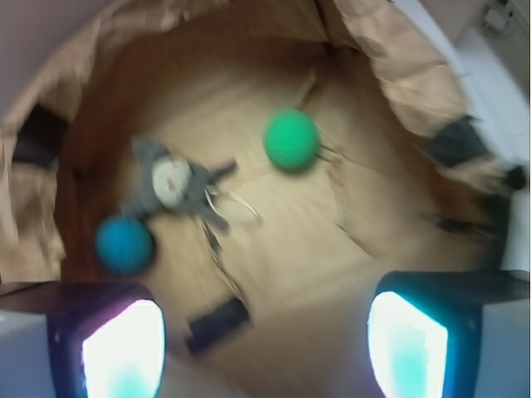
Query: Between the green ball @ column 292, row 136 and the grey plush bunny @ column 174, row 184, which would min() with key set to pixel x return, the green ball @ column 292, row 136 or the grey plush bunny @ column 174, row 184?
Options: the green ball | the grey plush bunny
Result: the grey plush bunny
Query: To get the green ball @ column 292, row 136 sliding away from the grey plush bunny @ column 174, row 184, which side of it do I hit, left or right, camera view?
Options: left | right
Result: left
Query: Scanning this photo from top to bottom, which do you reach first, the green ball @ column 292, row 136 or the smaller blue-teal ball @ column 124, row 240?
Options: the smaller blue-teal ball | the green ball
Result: the green ball
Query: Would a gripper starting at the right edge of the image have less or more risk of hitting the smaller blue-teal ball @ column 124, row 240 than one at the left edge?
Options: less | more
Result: less
